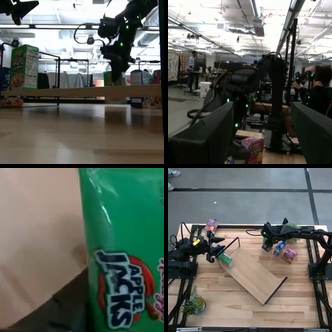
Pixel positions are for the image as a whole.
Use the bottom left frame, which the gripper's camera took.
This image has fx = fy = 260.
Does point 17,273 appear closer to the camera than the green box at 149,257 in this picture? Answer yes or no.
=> No.
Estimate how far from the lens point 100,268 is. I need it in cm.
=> 7.2cm.
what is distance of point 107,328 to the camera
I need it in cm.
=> 7.3cm.
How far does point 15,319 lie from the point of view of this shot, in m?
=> 0.208m.
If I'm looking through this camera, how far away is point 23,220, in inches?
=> 8.0in.
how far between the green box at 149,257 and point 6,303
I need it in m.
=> 0.162m.
